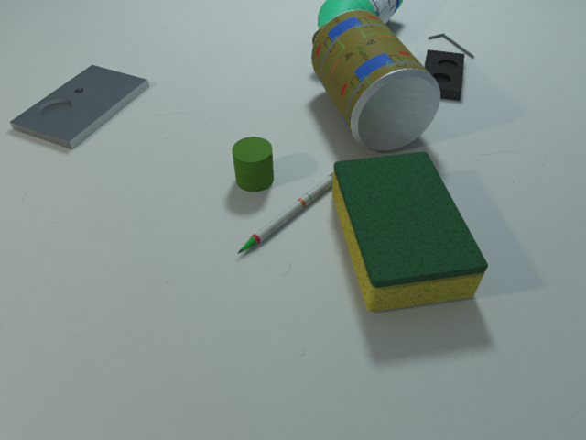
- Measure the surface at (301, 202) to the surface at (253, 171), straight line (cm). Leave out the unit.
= 4.2
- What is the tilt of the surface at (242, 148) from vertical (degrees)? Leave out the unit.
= 90
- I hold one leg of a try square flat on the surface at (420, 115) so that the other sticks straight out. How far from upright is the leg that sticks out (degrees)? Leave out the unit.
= 90
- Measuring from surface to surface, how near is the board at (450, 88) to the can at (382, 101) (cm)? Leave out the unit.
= 2.9
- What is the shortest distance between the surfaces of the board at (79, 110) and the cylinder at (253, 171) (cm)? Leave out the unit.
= 14.2
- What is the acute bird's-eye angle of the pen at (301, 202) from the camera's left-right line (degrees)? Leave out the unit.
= 47
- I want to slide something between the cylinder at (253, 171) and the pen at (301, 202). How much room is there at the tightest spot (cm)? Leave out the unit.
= 2.9
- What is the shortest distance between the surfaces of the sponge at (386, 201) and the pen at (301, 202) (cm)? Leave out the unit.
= 0.6
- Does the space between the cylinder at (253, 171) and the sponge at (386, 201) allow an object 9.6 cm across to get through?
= No.
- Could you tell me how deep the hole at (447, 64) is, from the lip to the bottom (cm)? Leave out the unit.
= 0.3
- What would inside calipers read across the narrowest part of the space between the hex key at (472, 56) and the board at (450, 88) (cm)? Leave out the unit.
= 1.3
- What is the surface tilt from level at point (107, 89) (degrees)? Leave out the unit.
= 0
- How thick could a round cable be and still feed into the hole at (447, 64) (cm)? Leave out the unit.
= 1.9
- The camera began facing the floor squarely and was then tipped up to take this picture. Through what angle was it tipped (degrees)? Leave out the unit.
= 43
